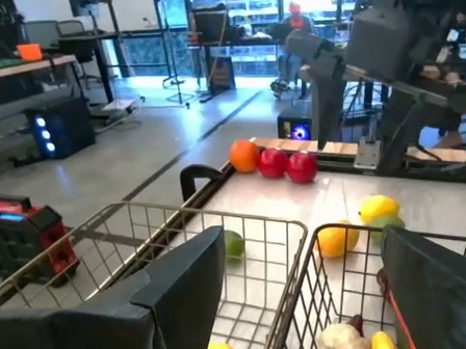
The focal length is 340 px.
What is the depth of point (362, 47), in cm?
24.2
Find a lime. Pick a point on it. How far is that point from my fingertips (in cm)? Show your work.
Where the fingertips would meet: pixel (302, 242), depth ~ 11.0 cm
Lime: pixel (234, 242), depth ~ 51.6 cm
Ahead = object depth - fingertip depth = 51.6 - 11.0 = 40.6 cm
Right of the fingertips ~ -6.7 cm
Down from the fingertips ~ 7.1 cm
Straight-line distance = sqrt(ahead**2 + right**2 + down**2) = sqrt(40.6**2 + (-6.7)**2 + 7.1**2) = 41.8 cm
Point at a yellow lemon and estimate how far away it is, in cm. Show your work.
Pixel: (380, 206)
Edges: (359, 214), (395, 202)
Span in the image = sqrt((395 - 359)**2 + (214 - 202)**2) = 38 px
Physical span ~ 6.4 cm
Depth = focal length * physical span / span in the image = 340 * 6.4 / 38 = 57.3 cm
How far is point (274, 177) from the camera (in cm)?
77.5
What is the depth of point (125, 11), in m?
4.598
